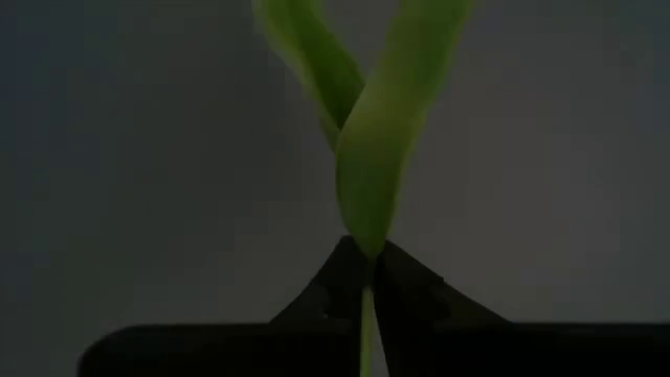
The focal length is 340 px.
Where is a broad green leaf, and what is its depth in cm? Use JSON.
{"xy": [306, 43], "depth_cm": 12.5}
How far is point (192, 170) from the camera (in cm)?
12.4
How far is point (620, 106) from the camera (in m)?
0.19
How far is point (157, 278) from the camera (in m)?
0.13
